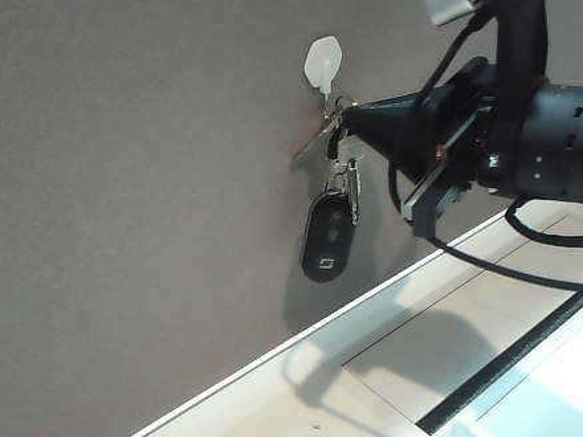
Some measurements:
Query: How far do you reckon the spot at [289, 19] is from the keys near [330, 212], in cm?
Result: 14.2 centimetres.
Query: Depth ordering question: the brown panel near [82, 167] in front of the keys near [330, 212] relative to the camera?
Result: Yes.
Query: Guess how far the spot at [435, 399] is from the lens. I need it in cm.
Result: 47.1 centimetres.
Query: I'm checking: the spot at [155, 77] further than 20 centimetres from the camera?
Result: Yes.
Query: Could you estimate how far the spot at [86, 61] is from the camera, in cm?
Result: 28.1 centimetres.
